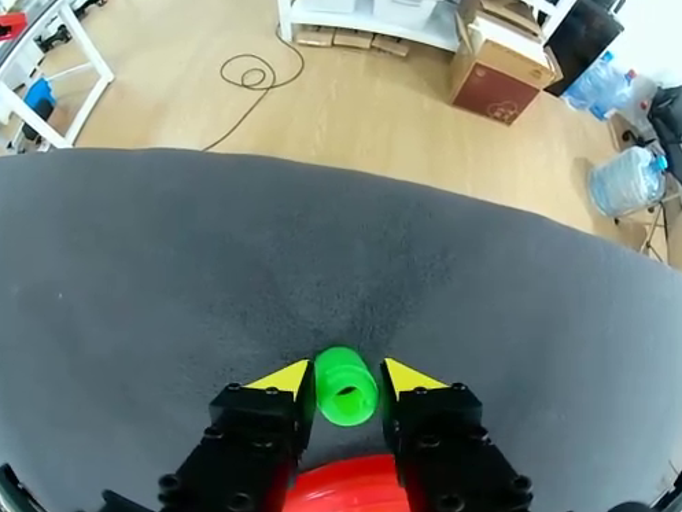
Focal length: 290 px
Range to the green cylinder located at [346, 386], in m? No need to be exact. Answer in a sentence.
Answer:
From the viewpoint of this photo, the green cylinder located at [346, 386] is 0.09 metres away.
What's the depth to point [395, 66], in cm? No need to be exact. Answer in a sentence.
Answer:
The z-distance from the camera to point [395, 66] is 110 centimetres.
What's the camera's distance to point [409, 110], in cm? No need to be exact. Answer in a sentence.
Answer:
Looking through the camera, point [409, 110] is about 106 centimetres away.
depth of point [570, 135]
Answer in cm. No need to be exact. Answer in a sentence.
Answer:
The range from the camera to point [570, 135] is 110 centimetres.
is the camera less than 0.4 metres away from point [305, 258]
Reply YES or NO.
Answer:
YES.
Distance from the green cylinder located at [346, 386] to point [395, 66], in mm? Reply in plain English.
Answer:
Straight-line distance, point [395, 66] to the green cylinder located at [346, 386]: 1380 millimetres.
